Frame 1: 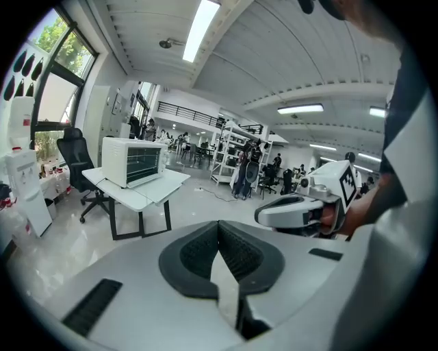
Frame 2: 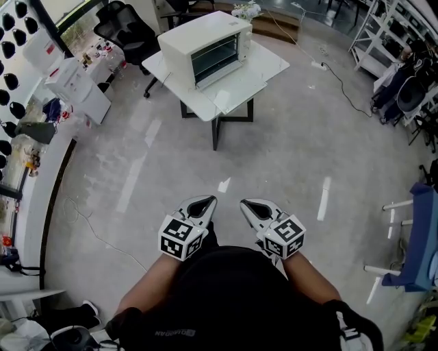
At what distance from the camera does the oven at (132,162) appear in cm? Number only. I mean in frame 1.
53
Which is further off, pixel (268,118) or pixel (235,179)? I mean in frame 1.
pixel (268,118)
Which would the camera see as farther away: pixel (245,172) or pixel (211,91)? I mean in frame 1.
pixel (211,91)
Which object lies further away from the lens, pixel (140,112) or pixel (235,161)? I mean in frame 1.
pixel (140,112)
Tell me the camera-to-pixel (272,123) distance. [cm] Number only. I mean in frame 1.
408
